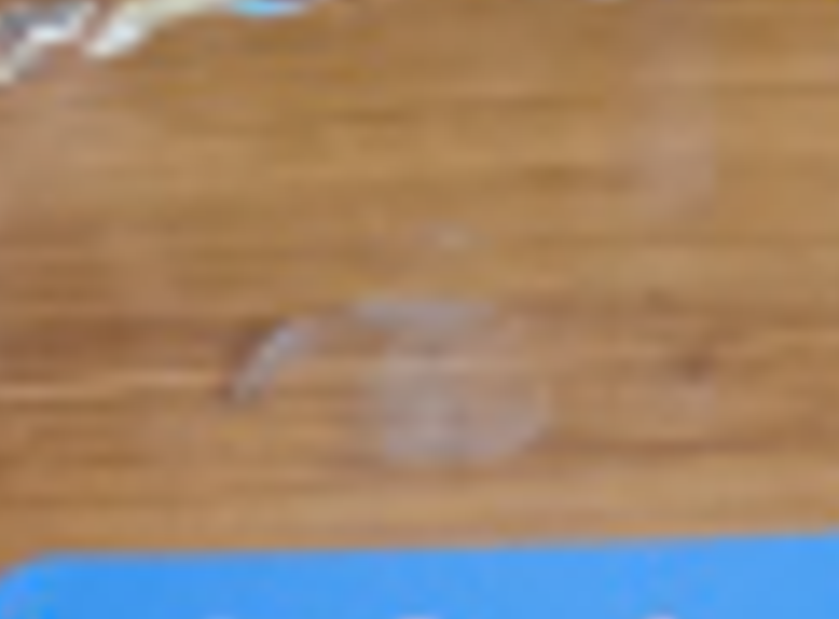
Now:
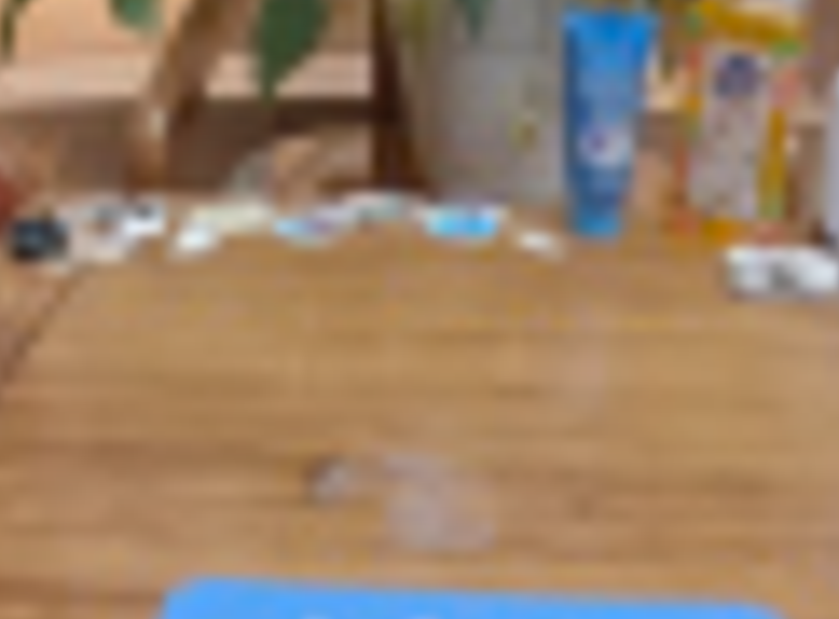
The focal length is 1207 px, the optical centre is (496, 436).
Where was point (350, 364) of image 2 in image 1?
[316, 169]
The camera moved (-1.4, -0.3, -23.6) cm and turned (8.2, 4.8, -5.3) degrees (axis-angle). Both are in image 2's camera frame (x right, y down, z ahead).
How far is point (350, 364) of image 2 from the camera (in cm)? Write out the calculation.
Same point in image 1: (316, 169)
Lens distortion: small
Without the rotation = (316, 169) rotated by (-8.2, -4.8, 5.3) degrees = (234, 323)
Shift in x = 234 − 350 = -116 px
Pixels from centre = 234 − 496 = -262 px
Depth = (focal length × move right − pixels from centre × move ahead) ÷ shift = (1207 × (-1.4) − (-262) × (-23.6)) ÷ (-116) = (-1689.8 − 6183.2) ÷ (-116) = -7873 ÷ (-116) = 67.9 cm
